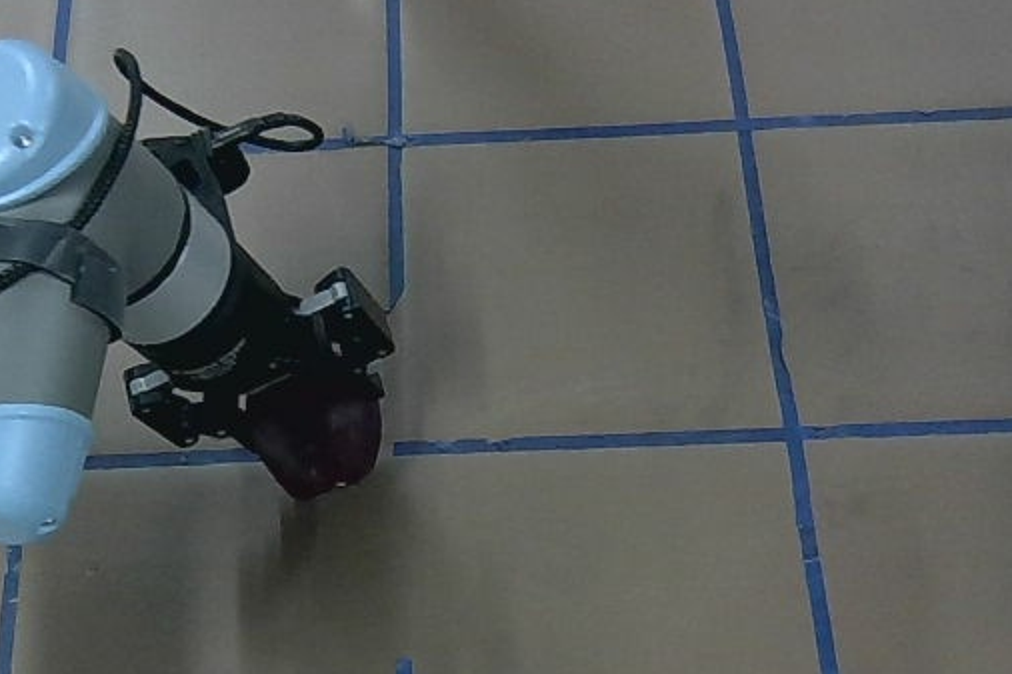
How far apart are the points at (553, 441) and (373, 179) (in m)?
0.235
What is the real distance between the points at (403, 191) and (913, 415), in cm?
36.5
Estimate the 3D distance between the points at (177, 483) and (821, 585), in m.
0.398
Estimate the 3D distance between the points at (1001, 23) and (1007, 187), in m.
0.139
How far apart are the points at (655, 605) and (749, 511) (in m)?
0.086
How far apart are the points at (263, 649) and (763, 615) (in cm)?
29.8
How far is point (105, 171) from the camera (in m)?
0.572
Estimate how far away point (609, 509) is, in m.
0.860
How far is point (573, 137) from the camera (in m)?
0.980
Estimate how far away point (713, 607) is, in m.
0.831
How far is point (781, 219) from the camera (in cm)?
94.0
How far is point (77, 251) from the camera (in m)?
0.556
